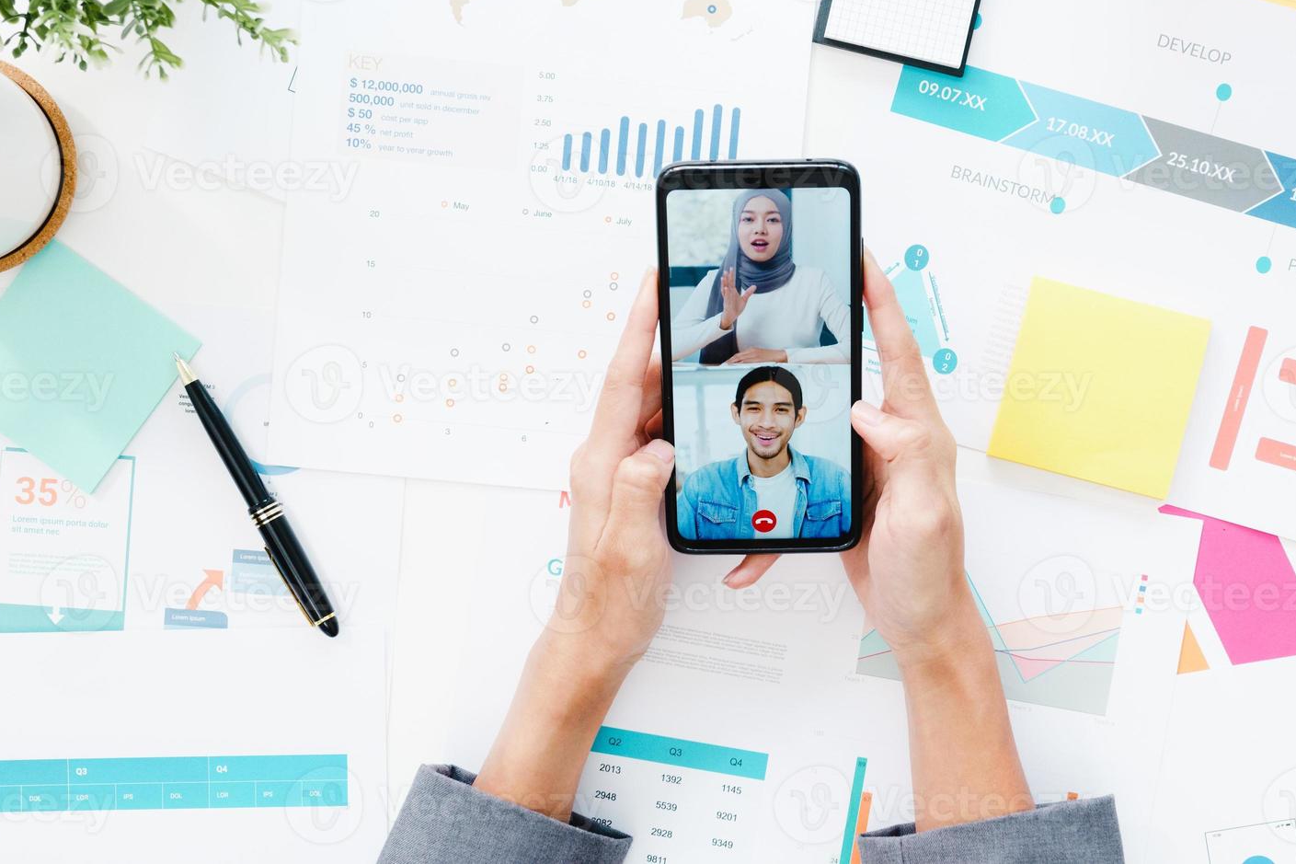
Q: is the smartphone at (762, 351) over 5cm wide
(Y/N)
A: Y
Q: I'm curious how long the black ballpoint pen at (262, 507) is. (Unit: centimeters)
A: about 13.6cm
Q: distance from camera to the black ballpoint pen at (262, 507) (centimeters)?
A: about 46.3cm
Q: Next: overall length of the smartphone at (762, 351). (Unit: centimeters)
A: about 14.6cm
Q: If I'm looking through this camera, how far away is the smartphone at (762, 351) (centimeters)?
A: about 41.0cm
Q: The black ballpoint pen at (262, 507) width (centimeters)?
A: about 1.1cm
